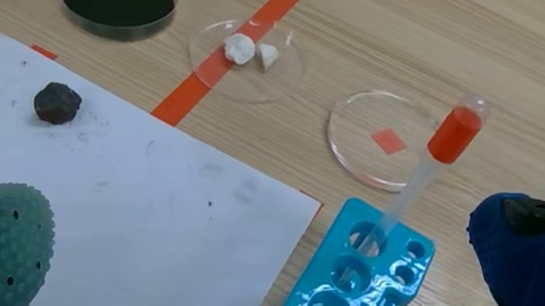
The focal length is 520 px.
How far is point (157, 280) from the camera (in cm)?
29.7
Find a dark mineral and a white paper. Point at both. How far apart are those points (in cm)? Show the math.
Dark mineral: pixel (56, 103), depth ≈ 32.8 cm
White paper: pixel (177, 236), depth ≈ 31.4 cm
Difference in the image plane ≈ 11.6 cm
Depth difference = 32.8 - 31.4 = 1.4 cm
Total distance = sqrt(difference in the image plane^2 + depth difference^2) = sqrt(11.6^2 + 1.4^2) = 11.7 cm
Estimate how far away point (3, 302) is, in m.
0.10
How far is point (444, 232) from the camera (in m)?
0.36
